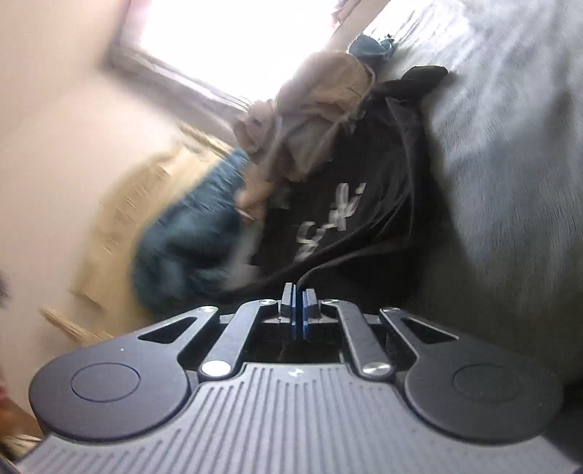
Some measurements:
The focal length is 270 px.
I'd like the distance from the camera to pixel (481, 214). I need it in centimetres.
14.5

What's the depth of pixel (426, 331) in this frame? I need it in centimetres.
7.4

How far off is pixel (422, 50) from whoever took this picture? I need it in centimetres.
33.1

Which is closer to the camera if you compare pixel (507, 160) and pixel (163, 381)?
pixel (163, 381)

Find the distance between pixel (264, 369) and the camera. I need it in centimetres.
5.8

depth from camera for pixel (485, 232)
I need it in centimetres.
13.6

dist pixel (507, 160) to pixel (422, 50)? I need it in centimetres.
31.5

